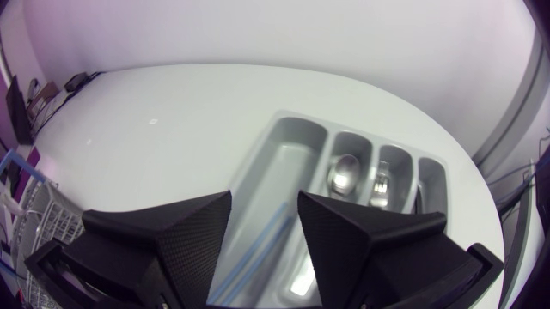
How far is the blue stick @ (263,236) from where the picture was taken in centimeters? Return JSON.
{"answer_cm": 22.4}
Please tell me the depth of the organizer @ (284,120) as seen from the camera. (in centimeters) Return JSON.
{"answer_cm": 28.1}
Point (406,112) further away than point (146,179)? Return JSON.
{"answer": true}
